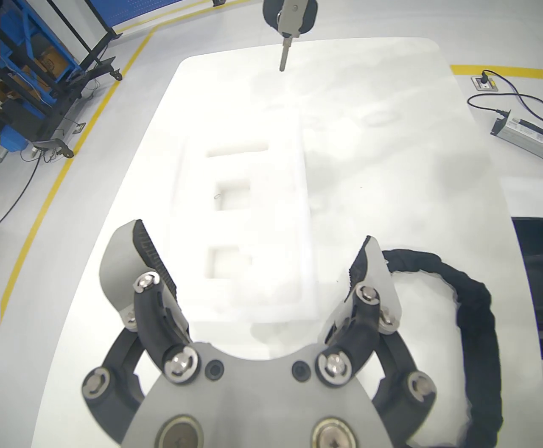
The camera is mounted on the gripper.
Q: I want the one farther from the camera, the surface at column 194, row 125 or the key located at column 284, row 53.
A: surface at column 194, row 125
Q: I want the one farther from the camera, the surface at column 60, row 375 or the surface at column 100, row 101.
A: surface at column 100, row 101
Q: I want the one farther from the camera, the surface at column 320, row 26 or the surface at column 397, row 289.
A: surface at column 320, row 26
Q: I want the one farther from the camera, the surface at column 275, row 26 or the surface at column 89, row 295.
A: surface at column 89, row 295
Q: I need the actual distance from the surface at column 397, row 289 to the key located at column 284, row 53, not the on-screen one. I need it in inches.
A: 12.1
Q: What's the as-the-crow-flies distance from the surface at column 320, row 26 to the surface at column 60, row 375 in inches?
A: 91.6
